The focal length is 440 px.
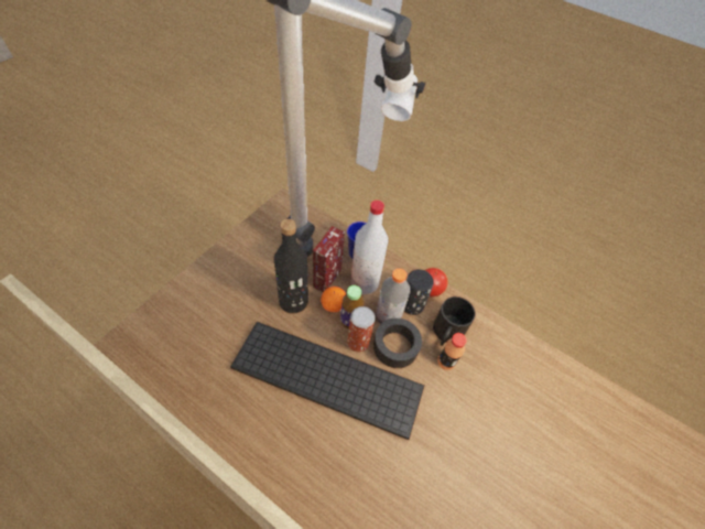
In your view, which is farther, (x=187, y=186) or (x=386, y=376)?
(x=187, y=186)

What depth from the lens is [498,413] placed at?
3.289 feet

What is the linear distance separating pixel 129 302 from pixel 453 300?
5.233 ft

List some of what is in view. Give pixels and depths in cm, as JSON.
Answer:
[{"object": "can", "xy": [360, 328], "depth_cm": 96.7}, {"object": "bottle", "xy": [350, 304], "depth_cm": 102.0}, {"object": "keyboard", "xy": [331, 379], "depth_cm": 100.5}]

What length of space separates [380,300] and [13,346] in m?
1.736

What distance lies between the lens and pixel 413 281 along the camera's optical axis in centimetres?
105.3

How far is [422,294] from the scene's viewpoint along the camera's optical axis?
3.460 feet

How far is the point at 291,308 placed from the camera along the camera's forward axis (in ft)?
3.588

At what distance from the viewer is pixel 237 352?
3.432 ft

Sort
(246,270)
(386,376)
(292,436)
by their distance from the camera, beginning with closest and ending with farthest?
(292,436) → (386,376) → (246,270)

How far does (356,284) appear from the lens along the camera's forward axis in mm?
1148

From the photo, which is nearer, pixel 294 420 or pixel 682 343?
pixel 294 420

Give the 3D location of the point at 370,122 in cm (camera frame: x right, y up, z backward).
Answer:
(10.0, 78.0, -241.6)

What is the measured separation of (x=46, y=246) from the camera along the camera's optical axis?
2180 millimetres

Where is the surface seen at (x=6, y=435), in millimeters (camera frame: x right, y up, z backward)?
(-1312, -649, -1662)

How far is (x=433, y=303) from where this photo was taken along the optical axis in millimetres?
1165

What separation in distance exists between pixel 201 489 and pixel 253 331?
906 millimetres

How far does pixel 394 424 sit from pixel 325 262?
0.397 m
